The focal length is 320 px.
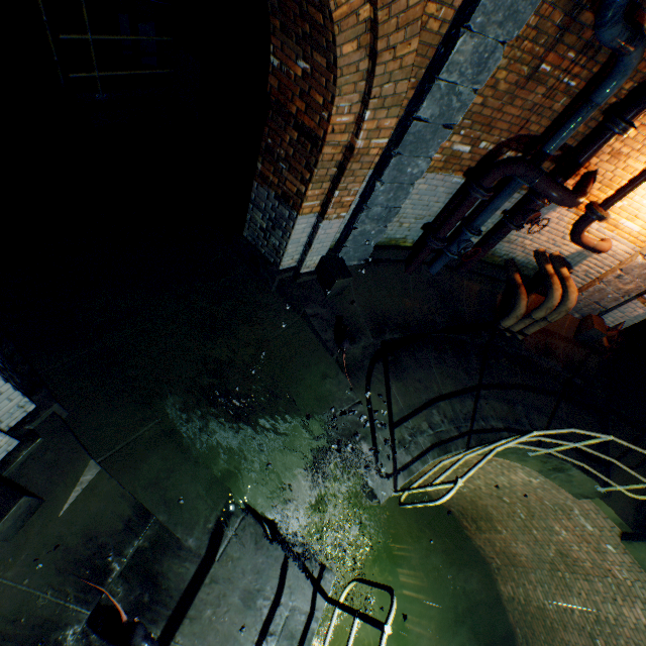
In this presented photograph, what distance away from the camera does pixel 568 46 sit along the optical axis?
11.4 feet

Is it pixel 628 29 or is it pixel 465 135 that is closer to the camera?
pixel 628 29

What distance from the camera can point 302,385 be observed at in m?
4.65

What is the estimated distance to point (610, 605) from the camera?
6605 mm

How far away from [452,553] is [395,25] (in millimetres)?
13011

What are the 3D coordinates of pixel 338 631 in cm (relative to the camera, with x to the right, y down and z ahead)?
(59, 1171, 1227)

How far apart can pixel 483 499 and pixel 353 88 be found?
9359 mm

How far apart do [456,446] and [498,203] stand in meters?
3.75

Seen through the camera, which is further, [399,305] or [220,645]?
[399,305]

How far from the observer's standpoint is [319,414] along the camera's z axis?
4621 millimetres

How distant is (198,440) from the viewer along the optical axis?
395cm

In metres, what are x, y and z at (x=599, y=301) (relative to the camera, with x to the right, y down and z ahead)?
(5.67, -0.45, 6.64)

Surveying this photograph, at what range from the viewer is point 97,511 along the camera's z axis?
304 cm

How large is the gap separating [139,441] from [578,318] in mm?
8537

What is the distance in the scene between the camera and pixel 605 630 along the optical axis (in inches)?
264

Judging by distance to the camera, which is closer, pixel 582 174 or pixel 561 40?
pixel 561 40

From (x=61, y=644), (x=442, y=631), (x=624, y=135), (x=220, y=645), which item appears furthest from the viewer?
(x=442, y=631)

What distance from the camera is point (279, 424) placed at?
4379 mm

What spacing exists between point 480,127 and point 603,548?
825 cm

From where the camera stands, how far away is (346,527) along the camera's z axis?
45.3ft

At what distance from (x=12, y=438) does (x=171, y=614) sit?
6.96 feet

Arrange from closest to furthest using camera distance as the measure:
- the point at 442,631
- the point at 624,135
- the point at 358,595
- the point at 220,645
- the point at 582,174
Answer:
the point at 220,645
the point at 624,135
the point at 582,174
the point at 442,631
the point at 358,595

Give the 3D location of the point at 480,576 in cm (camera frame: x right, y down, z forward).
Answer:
(464, 745, 948)
